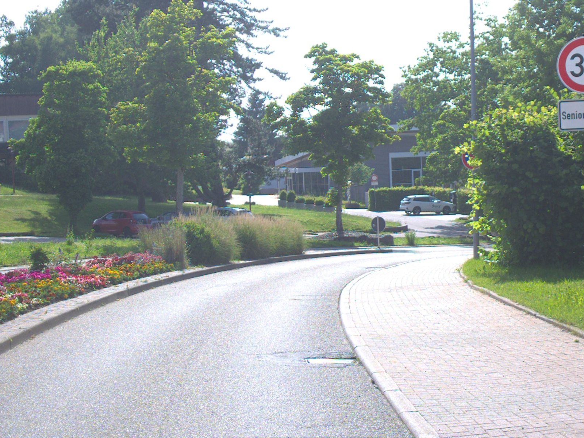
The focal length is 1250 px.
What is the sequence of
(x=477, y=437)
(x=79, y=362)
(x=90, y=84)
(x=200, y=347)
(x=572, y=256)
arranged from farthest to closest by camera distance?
(x=90, y=84), (x=572, y=256), (x=200, y=347), (x=79, y=362), (x=477, y=437)

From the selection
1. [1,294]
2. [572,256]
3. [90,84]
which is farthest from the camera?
[90,84]

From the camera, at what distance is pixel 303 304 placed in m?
19.4

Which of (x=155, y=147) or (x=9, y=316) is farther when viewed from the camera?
(x=155, y=147)

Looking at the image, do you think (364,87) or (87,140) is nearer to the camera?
(364,87)

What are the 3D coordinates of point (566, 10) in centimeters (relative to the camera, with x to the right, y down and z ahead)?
(625, -471, 2838)

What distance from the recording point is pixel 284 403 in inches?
378

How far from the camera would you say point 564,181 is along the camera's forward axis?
21949 millimetres

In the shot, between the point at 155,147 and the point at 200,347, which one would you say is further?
the point at 155,147

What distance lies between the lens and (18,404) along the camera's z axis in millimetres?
9573

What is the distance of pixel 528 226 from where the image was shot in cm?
2209

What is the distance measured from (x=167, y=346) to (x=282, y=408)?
4.43 metres

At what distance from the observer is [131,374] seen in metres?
11.4

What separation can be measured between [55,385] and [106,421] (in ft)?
6.20

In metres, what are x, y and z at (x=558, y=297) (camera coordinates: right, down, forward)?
(3.46, 1.01, 16.20)

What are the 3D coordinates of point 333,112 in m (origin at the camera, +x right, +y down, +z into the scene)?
(1.93, -4.95, 58.70)

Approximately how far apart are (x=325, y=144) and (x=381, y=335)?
44469mm

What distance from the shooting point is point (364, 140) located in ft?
196

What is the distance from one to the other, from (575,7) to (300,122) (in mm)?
30568

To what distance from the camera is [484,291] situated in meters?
19.7

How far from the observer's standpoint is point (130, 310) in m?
18.5

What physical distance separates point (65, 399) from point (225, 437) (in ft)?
6.96

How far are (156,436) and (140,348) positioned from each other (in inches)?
207
